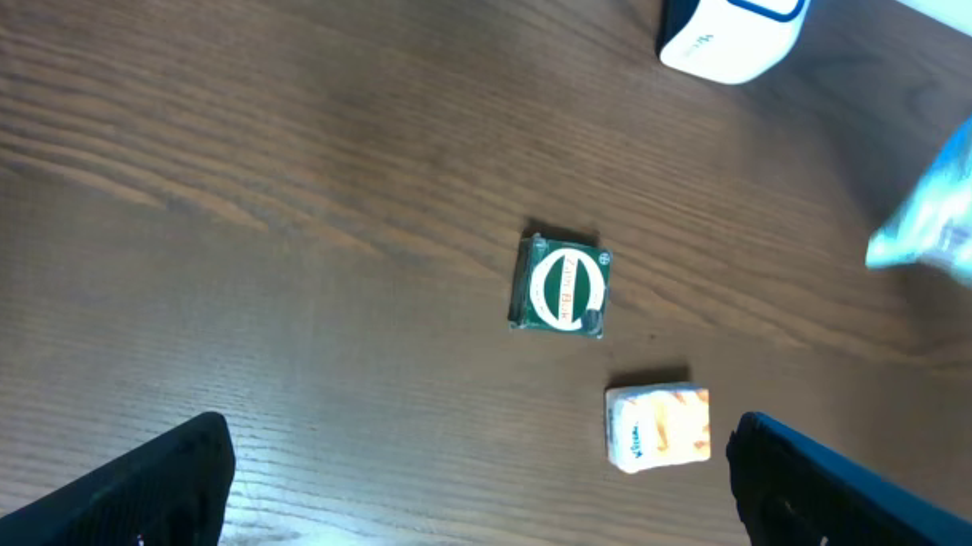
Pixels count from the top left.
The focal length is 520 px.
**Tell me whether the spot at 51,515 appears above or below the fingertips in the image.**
below

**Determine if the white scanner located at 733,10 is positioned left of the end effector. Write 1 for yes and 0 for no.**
0

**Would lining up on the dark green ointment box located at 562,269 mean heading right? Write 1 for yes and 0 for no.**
1

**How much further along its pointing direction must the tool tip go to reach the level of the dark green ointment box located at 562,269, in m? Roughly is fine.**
approx. 0.25 m

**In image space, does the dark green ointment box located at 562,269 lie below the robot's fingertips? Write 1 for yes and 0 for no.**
0

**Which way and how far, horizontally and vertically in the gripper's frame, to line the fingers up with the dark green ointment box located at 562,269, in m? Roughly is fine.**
right: 0.06 m; down: 0.09 m

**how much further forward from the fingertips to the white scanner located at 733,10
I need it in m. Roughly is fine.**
approx. 0.33 m

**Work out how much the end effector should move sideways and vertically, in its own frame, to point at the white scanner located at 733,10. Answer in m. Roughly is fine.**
right: 0.18 m; up: 0.07 m

